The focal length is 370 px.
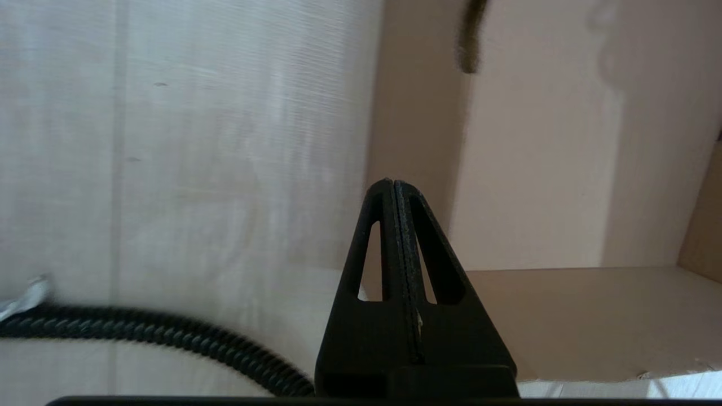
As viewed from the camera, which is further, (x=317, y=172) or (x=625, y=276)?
(x=625, y=276)

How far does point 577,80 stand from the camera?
0.854ft

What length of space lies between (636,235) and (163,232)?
0.37m

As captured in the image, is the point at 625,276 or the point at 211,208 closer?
the point at 211,208

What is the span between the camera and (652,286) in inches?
11.18

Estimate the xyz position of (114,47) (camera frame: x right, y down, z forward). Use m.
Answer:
(-0.132, -0.085, 0.194)

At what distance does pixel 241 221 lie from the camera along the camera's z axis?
0.24 meters

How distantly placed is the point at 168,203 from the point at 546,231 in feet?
0.89

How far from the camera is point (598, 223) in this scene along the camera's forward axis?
29.7 centimetres

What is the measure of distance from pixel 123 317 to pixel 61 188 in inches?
3.32

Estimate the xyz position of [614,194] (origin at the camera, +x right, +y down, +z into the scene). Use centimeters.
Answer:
(20.6, -1.0, 29.4)

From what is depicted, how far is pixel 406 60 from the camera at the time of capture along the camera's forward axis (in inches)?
8.38

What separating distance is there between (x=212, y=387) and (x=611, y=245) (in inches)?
13.37

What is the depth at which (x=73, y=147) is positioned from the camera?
0.20 metres

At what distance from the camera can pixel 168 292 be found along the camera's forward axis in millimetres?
239

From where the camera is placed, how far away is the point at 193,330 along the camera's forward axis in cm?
23.2

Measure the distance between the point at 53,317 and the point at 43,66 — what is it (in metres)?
0.14

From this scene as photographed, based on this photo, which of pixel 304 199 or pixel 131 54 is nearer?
pixel 131 54

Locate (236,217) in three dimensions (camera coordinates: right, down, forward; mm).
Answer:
(-81, 7, 238)

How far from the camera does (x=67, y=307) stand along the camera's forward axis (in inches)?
8.64

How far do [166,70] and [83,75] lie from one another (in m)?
0.04
